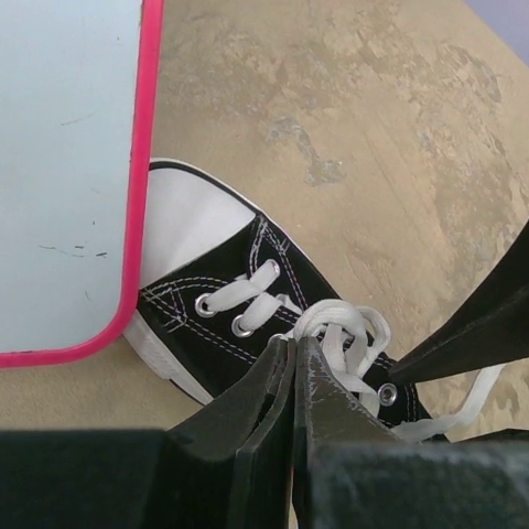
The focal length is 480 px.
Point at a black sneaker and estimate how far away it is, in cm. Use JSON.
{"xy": [230, 283], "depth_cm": 19.2}
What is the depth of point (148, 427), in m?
0.197
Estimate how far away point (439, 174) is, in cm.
36.7
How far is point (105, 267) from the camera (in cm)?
15.7
